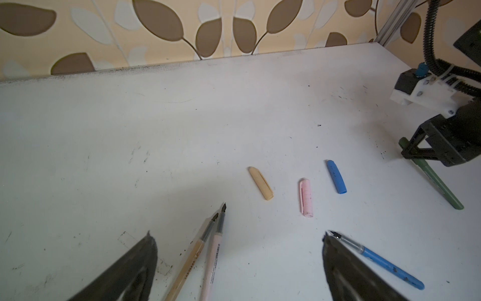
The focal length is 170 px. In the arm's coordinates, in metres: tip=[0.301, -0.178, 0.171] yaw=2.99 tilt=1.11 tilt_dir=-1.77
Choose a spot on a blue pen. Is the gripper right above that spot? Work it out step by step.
Blue pen: pixel (354, 245)
Going straight down, the gripper lands at: (227, 268)
Offset right in the picture: about 0.182 m
Offset up in the picture: about 0.025 m
Picture right, in the arm's axes = (cos(yaw), sin(yaw)) = (cos(2.99), sin(2.99)) = (-0.989, 0.151)
Picture up, in the arm's axes = (-sin(yaw), cos(yaw)) = (-0.151, -0.989)
Move = offset right * picture right + offset up * picture up = 0.182 * (-0.989, 0.151) + 0.025 * (-0.151, -0.989) = (-0.184, 0.003) m
New position = tip + move = (0.301, -0.178) + (-0.184, 0.003) = (0.117, -0.175) m
Distance to move = sqrt((-0.184)^2 + 0.003^2) = 0.184 m
Lined up (within 0.02 m)? 0.184 >= 0.02, so no
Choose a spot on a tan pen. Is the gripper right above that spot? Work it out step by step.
Tan pen: pixel (194, 254)
Going straight down, the gripper lands at: (227, 268)
Offset right in the picture: about -0.044 m
Offset up in the picture: about 0.016 m
Picture right, in the arm's axes = (cos(yaw), sin(yaw)) = (cos(2.99), sin(2.99)) = (-0.989, 0.151)
Picture up, in the arm's axes = (-sin(yaw), cos(yaw)) = (-0.151, -0.989)
Move = offset right * picture right + offset up * picture up = -0.044 * (-0.989, 0.151) + 0.016 * (-0.151, -0.989) = (0.041, -0.022) m
New position = tip + move = (0.301, -0.178) + (0.041, -0.022) = (0.342, -0.200) m
Distance to move = sqrt(0.041^2 + (-0.022)^2) = 0.047 m
Lined up (within 0.02 m)? 0.047 >= 0.02, so no
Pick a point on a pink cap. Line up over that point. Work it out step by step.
Pink cap: pixel (304, 184)
Going straight down, the gripper lands at: (227, 268)
Offset right in the picture: about 0.127 m
Offset up in the picture: about 0.110 m
Picture right, in the arm's axes = (cos(yaw), sin(yaw)) = (cos(2.99), sin(2.99)) = (-0.989, 0.151)
Picture up, in the arm's axes = (-sin(yaw), cos(yaw)) = (-0.151, -0.989)
Move = offset right * picture right + offset up * picture up = 0.127 * (-0.989, 0.151) + 0.110 * (-0.151, -0.989) = (-0.142, -0.090) m
New position = tip + move = (0.301, -0.178) + (-0.142, -0.090) = (0.159, -0.268) m
Distance to move = sqrt((-0.142)^2 + (-0.090)^2) = 0.168 m
Lined up before moving (within 0.02 m)? 0.168 >= 0.02, so no
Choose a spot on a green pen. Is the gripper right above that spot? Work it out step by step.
Green pen: pixel (419, 162)
Going straight down, the gripper lands at: (227, 268)
Offset right in the picture: about 0.369 m
Offset up in the picture: about 0.158 m
Picture right, in the arm's axes = (cos(yaw), sin(yaw)) = (cos(2.99), sin(2.99)) = (-0.989, 0.151)
Picture up, in the arm's axes = (-sin(yaw), cos(yaw)) = (-0.151, -0.989)
Move = offset right * picture right + offset up * picture up = 0.369 * (-0.989, 0.151) + 0.158 * (-0.151, -0.989) = (-0.389, -0.101) m
New position = tip + move = (0.301, -0.178) + (-0.389, -0.101) = (-0.088, -0.279) m
Distance to move = sqrt((-0.389)^2 + (-0.101)^2) = 0.402 m
Lined up (within 0.02 m)? 0.402 >= 0.02, so no
